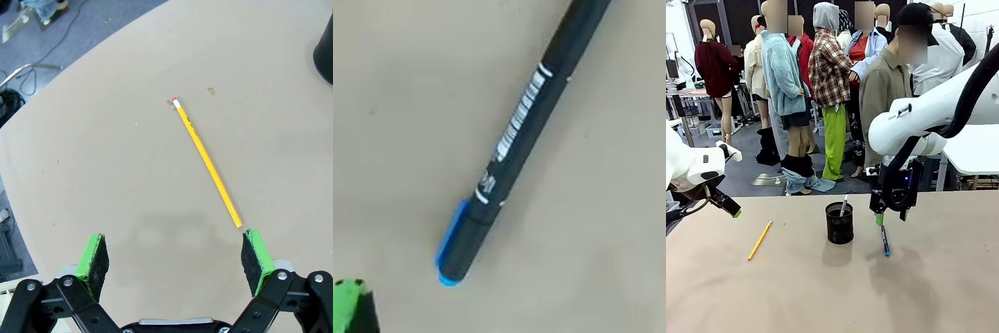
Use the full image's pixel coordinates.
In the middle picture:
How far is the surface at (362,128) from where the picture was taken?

approx. 21.0 centimeters

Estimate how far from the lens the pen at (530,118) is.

approx. 18.8 centimeters

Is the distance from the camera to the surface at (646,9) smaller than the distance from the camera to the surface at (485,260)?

yes

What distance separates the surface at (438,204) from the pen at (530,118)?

approx. 5.4 centimeters

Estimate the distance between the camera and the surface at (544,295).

approx. 23.5 centimeters

